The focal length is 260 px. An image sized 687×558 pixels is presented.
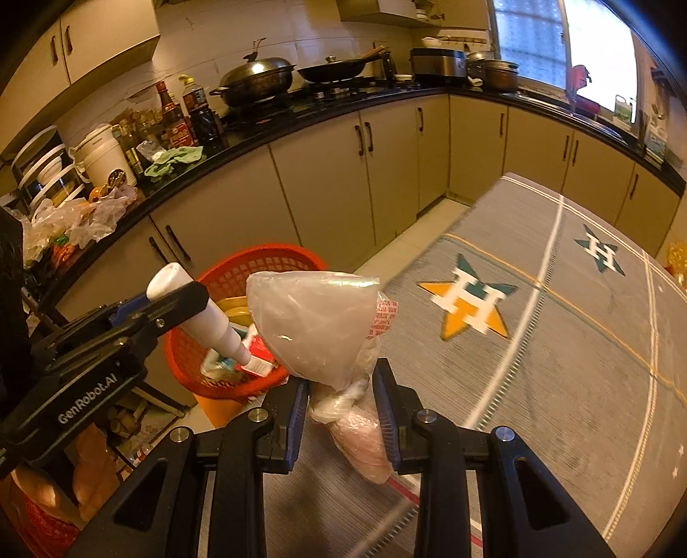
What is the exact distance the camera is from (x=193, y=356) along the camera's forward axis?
281mm

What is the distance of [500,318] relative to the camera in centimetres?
21.5

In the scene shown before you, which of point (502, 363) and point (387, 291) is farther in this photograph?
point (387, 291)

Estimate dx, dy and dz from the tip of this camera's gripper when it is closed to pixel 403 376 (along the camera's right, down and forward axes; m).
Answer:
(0.051, 0.027, 0.070)

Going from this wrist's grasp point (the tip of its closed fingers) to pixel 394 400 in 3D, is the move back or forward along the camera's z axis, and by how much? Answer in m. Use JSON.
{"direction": "back", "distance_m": 0.042}

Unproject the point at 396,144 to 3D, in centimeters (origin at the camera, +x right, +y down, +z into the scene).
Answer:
(25.6, -68.0, 101.5)

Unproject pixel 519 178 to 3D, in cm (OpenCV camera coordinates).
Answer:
(34.3, -22.3, 37.6)

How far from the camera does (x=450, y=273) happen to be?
25.9 cm

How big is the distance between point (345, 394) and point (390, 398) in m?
0.020

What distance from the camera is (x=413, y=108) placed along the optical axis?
0.958 metres

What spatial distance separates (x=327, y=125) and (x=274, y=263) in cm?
66.9

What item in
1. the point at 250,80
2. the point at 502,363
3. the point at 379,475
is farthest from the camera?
the point at 250,80

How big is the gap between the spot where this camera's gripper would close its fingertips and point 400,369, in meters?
0.092

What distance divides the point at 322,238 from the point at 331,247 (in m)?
0.078

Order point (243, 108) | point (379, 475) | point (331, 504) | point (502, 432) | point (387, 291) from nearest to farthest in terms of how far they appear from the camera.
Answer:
point (502, 432), point (379, 475), point (331, 504), point (387, 291), point (243, 108)

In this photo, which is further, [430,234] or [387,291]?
[430,234]

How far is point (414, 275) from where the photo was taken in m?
0.263

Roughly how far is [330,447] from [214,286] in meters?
0.266

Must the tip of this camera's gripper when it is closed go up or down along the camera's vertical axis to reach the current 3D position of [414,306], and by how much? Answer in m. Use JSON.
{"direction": "up", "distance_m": 0.027}

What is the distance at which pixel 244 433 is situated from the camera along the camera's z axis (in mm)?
67

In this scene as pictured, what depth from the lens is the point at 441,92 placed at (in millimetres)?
1011

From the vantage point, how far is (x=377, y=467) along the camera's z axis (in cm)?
9.7

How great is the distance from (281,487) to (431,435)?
150mm

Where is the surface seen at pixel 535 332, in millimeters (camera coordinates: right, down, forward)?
(188, 35, 198)

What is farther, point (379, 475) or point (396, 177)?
point (396, 177)

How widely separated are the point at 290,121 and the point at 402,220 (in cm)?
88.5

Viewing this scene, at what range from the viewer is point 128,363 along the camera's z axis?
7.8cm
